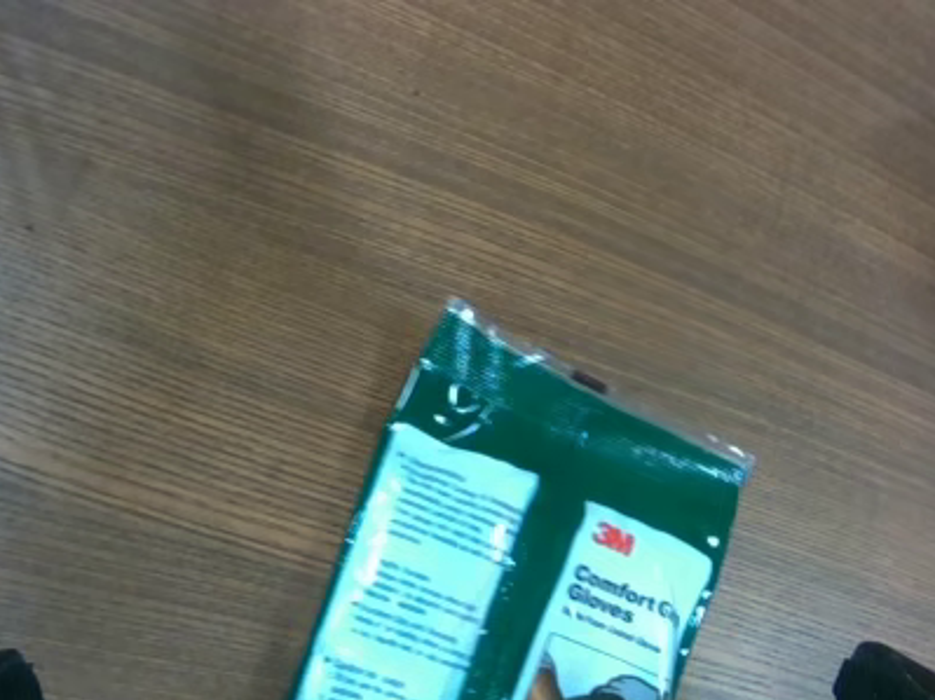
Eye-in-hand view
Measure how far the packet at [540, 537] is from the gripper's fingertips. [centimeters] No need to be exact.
around 16 cm
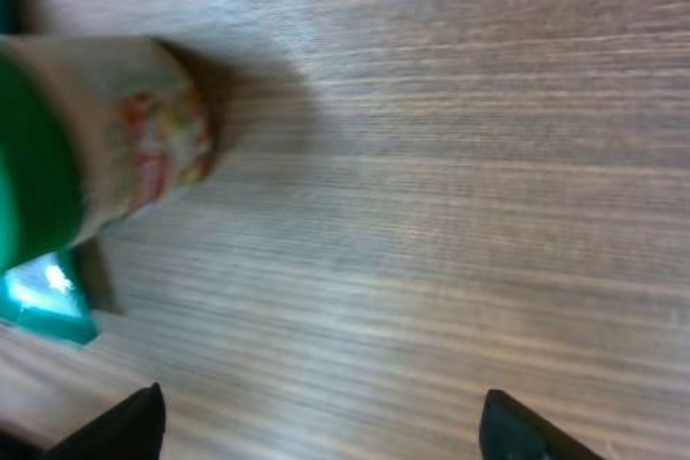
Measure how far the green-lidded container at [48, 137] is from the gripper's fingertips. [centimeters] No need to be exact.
around 10 cm
